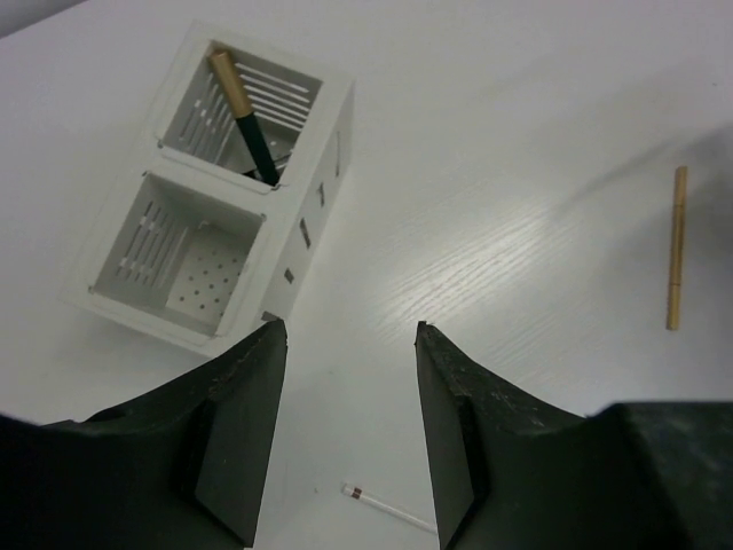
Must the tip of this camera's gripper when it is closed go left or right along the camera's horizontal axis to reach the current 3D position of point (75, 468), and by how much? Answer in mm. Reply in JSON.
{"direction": "left", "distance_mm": 26}

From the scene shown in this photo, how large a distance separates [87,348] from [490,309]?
340 mm

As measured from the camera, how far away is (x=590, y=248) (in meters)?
0.401

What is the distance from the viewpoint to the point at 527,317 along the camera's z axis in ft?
1.272

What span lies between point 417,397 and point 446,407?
286 mm

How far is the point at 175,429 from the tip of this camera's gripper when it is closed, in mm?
83

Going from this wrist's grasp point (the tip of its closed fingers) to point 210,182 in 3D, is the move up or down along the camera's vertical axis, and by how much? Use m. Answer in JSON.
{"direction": "up", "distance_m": 0.072}

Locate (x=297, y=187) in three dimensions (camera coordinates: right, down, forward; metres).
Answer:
(-0.043, -0.052, 0.264)

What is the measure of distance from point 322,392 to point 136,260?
175 mm

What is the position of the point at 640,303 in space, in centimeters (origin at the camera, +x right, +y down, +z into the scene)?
(23.9, 2.4, 39.5)

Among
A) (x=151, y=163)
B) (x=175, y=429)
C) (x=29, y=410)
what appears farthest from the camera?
(x=29, y=410)

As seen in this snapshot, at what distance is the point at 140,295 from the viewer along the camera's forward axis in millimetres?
304

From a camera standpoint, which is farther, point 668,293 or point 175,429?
point 668,293

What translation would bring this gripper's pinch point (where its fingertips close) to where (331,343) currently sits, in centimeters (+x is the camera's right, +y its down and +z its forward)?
(-2.6, 3.8, 22.8)

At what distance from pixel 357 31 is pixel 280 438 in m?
0.374

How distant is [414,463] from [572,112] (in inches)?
13.71

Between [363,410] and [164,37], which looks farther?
[164,37]

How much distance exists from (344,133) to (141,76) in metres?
0.225

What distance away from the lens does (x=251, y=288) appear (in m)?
0.253

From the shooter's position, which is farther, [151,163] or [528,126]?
[528,126]

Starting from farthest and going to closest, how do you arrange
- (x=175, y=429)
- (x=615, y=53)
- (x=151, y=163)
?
(x=615, y=53) → (x=151, y=163) → (x=175, y=429)

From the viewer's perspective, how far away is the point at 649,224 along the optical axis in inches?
16.02

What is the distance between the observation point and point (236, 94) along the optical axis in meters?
0.289

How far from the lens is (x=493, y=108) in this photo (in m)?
0.418

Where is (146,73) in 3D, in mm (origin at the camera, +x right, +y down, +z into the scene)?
(-205, -184, 406)

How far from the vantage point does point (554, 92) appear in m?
0.424

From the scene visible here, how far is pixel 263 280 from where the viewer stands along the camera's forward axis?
0.254 metres
